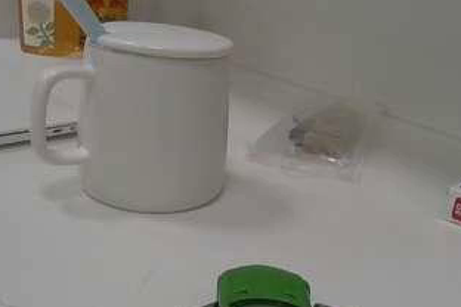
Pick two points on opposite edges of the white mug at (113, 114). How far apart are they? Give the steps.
True size: about 10.8 cm
Edge pixels: (31, 111), (226, 120)
Size in the image = sqrt((226 - 31)^2 + (120 - 111)^2) = 195 px
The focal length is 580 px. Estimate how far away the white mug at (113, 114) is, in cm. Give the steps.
Distance from the camera = focal length * true size / size in the image = 580 * 10.8 / 195 = 32.1 cm
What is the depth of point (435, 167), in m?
0.47
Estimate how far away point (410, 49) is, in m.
0.57
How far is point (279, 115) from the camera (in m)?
0.56
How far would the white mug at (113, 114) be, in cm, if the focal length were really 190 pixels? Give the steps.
Distance from the camera = focal length * true size / size in the image = 190 * 10.8 / 195 = 10.5 cm
